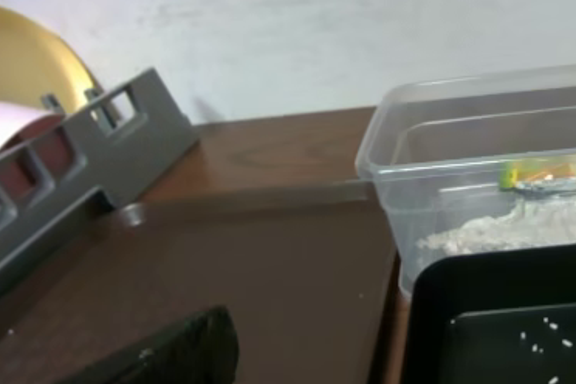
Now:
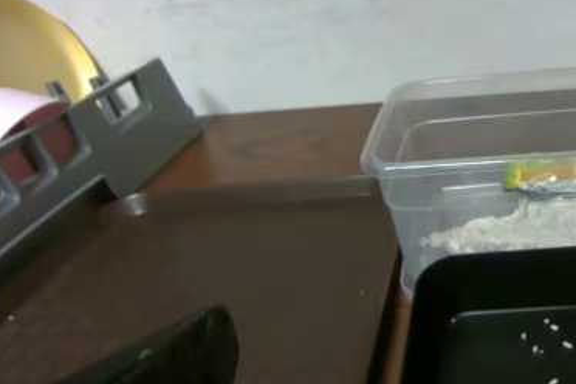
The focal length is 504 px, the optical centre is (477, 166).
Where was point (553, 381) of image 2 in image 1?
[553, 380]
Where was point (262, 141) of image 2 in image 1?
[259, 148]
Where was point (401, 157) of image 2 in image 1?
[397, 159]
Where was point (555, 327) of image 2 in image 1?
[554, 326]
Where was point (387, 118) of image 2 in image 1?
[382, 121]
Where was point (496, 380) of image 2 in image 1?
[496, 380]
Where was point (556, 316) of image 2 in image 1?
[555, 315]
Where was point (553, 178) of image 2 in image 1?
[549, 177]
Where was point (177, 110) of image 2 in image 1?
[172, 120]
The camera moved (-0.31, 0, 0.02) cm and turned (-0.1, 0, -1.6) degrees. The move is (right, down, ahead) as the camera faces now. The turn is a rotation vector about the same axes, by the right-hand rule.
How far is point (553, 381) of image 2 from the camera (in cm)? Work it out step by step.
Same point in image 1: (553, 380)
Lens distortion: small
Without the rotation = (553, 380) rotated by (0.1, 0, 1.6) degrees = (547, 381)
Disparity in x = 547 − 553 = -6 px, too small to triangulate
Estimated depth ≈ 27.1 cm
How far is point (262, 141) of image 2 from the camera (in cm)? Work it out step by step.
Same point in image 1: (259, 148)
Lens distortion: small
Without the rotation = (259, 148) rotated by (0.1, 0, 1.6) degrees = (260, 141)
Disparity in x = 260 − 262 = -2 px, too small to triangulate
Estimated depth ≈ 57.2 cm
